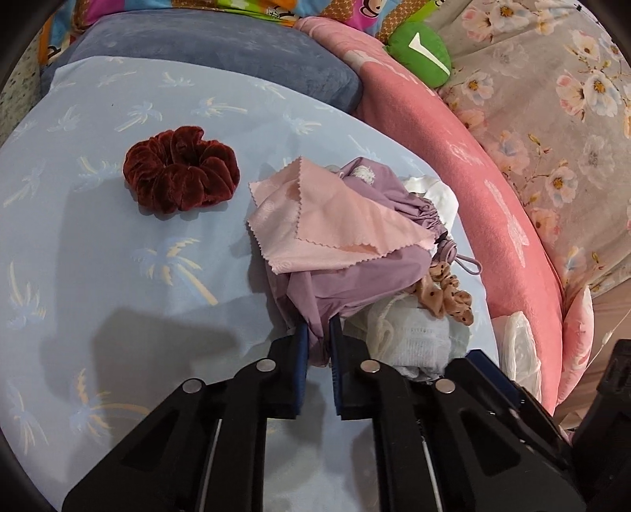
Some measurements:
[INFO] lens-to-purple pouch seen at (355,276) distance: 12 centimeters
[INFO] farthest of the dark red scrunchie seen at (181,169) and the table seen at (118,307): The dark red scrunchie
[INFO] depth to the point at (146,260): 11 centimeters
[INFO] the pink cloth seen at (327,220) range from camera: 13 centimeters
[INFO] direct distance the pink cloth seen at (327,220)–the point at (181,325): 10 centimeters
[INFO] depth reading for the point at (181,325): 11 centimeters
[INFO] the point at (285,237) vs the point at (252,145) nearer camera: The point at (285,237)
